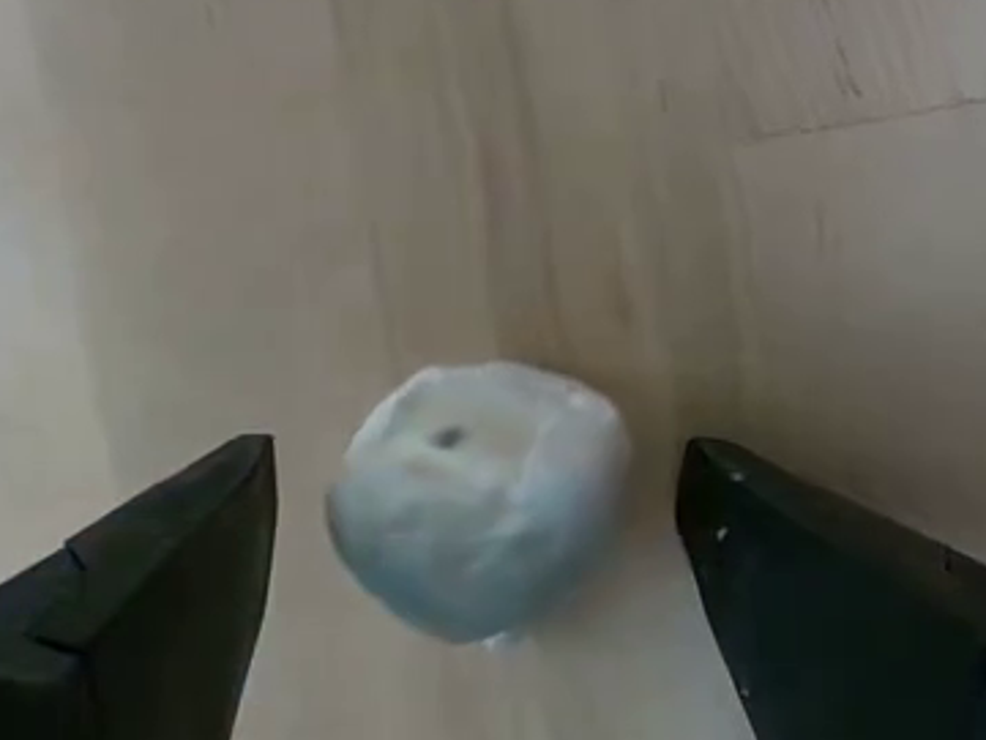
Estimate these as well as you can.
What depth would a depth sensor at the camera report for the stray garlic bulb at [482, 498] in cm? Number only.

9.8

